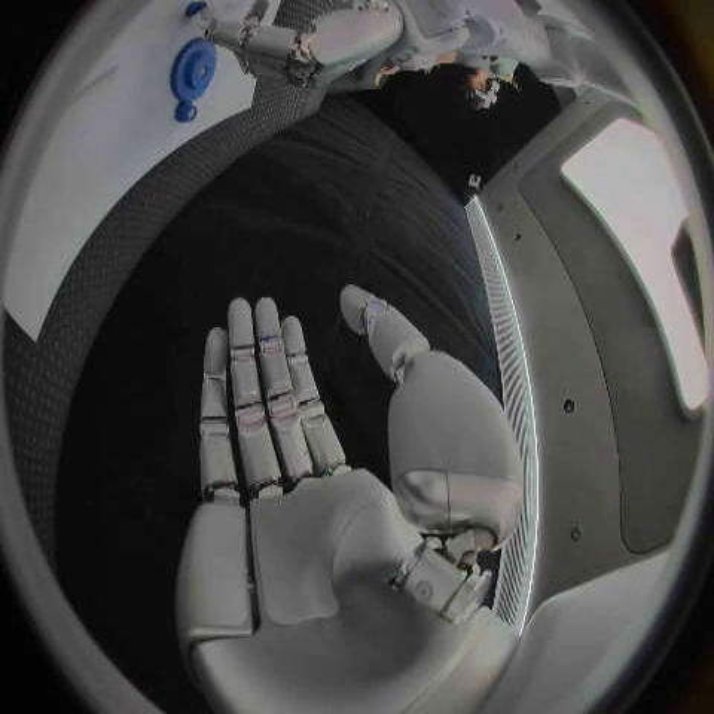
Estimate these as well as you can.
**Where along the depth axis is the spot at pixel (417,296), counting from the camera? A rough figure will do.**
Maybe 115cm.

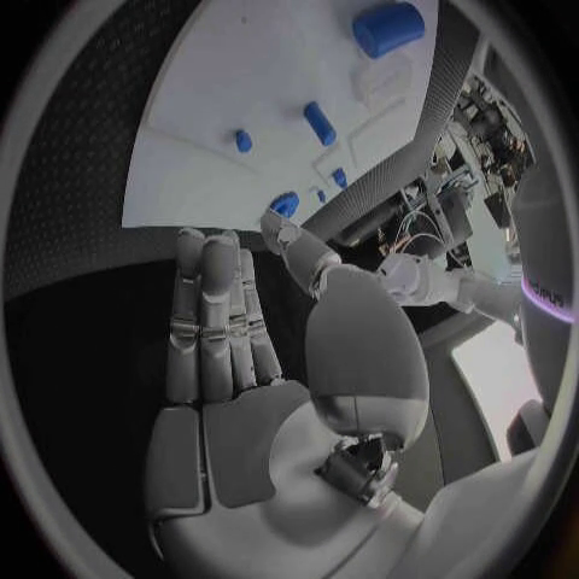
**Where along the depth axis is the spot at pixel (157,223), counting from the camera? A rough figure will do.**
Maybe 16cm.

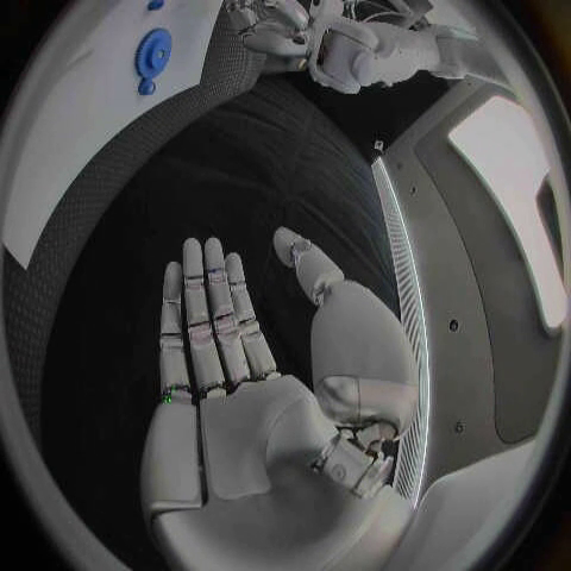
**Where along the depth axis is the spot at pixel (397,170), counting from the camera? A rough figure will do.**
Maybe 200cm.

